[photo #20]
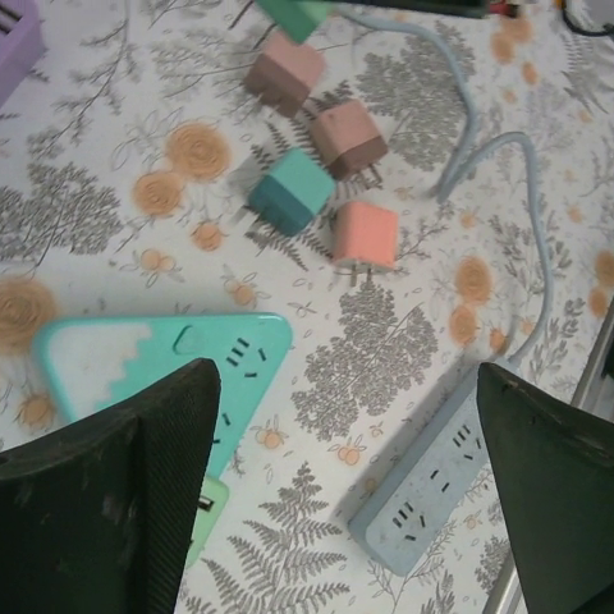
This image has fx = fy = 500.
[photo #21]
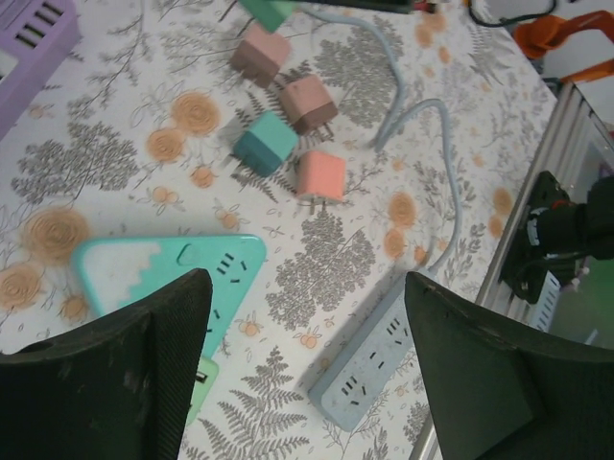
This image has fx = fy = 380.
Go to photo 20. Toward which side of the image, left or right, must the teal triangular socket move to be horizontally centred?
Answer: Right
